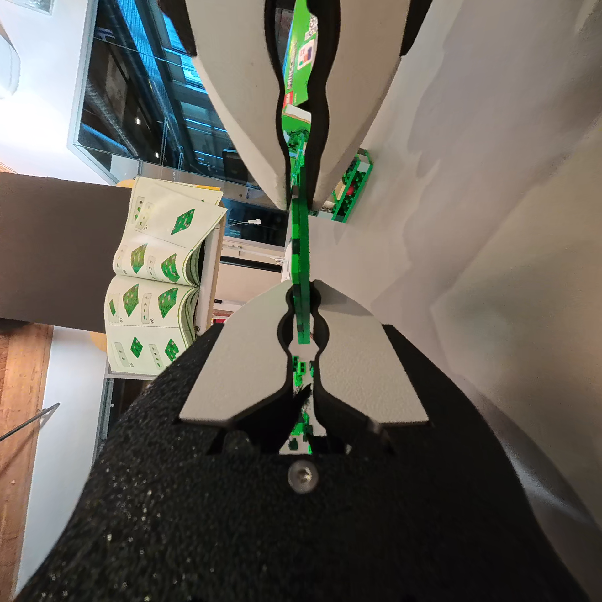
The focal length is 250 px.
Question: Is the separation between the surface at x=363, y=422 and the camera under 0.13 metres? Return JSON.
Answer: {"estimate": true}

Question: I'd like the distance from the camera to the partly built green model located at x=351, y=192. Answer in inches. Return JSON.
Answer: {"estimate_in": 10.1}

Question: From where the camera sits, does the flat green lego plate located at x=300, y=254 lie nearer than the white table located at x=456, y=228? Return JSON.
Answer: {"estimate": true}

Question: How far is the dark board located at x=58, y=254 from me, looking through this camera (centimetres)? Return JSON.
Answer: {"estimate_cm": 49.2}

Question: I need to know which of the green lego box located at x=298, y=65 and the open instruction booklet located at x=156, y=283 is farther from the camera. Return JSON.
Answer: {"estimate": "open instruction booklet"}

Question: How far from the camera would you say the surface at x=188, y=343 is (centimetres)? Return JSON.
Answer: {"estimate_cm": 43.1}

